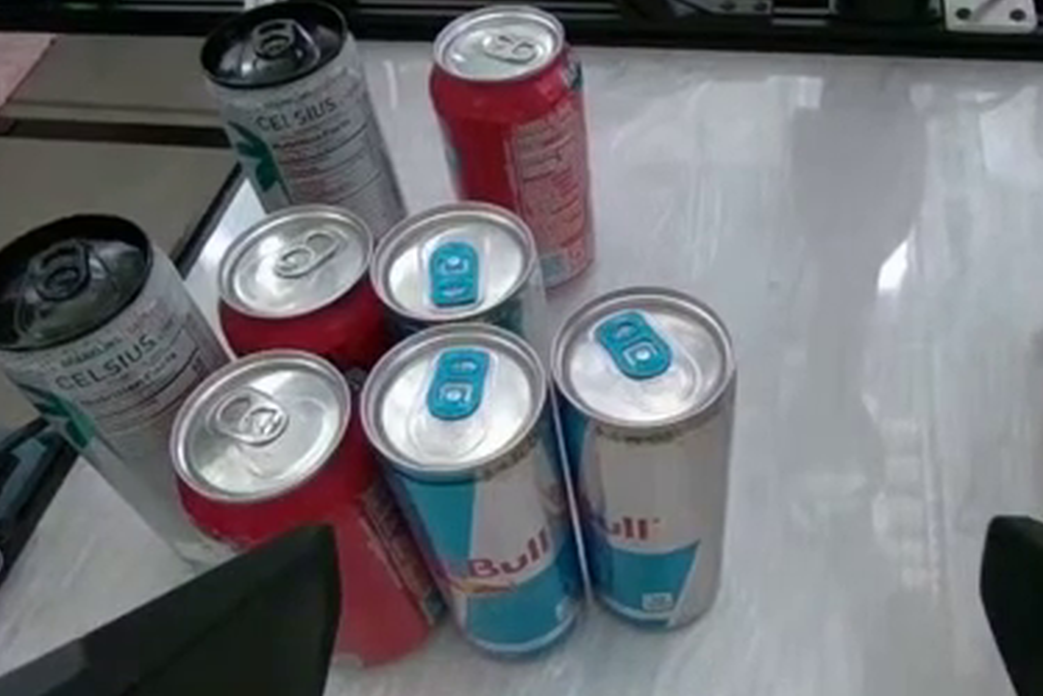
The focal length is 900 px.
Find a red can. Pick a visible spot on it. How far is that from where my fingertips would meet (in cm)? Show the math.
Where the fingertips would meet: at (662, 577), depth: about 10.9 cm
Red can: at (507, 79), depth: about 35.4 cm
Forward = object depth - fingertip depth = 35.4 - 10.9 = 24.5 cm
Right of the fingertips: about -3.7 cm
Down from the fingertips: about -15.4 cm
Total distance = sqrt(forward^2 + right^2 + down^2) = sqrt(24.5^2 + (-3.7)^2 + (-15.4)^2) = 29.2 cm
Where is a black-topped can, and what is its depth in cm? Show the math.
Pixel: (279, 59)
Edges: (236, 151), (369, 102)
Span in pixels = sqrt((369 - 236)^2 + (151 - 102)^2) = 142 px
Real span: about 5.2 cm
Depth = focal length * real span / span in pixels = 900 * 5.2 / 142 = 33.0 cm
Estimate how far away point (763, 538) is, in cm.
36.5
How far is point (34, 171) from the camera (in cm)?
191.2
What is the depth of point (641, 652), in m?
0.341
